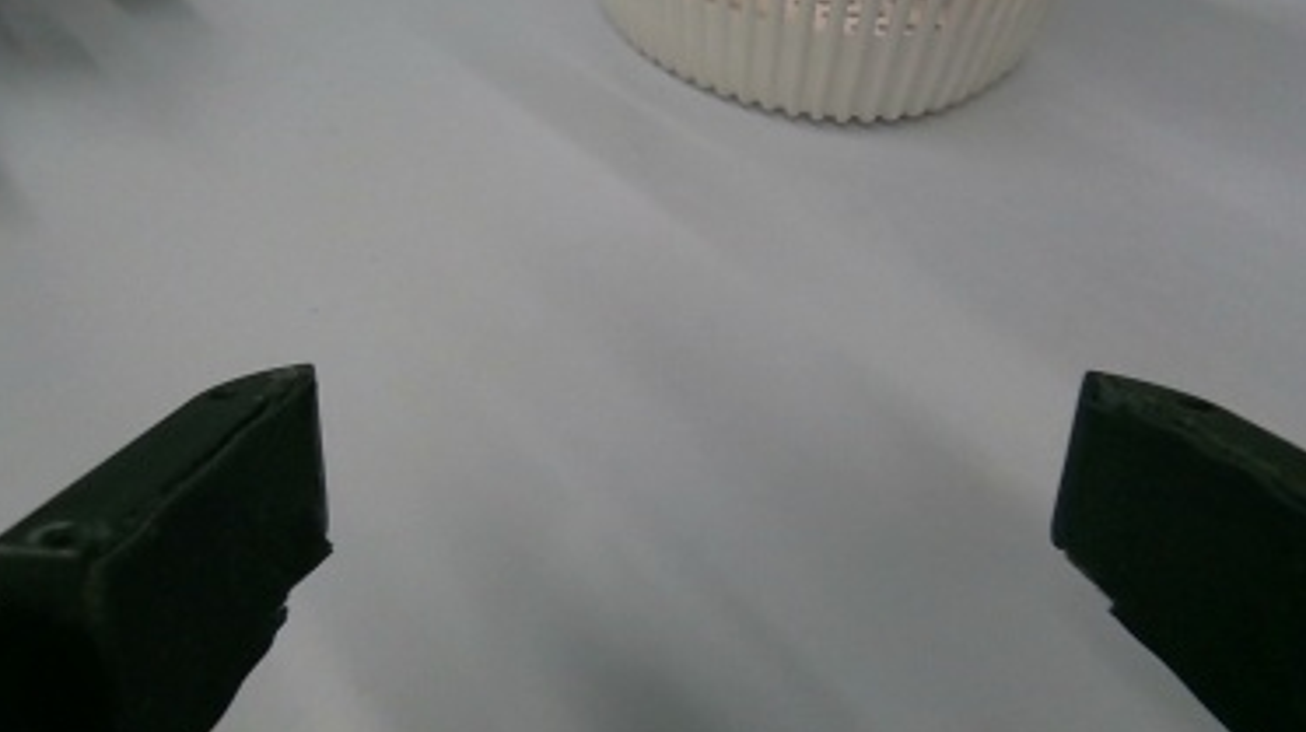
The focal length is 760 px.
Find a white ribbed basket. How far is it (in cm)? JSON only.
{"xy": [877, 19], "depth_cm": 19.7}
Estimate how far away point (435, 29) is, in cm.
27.0
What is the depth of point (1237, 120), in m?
0.219
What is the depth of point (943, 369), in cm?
17.4
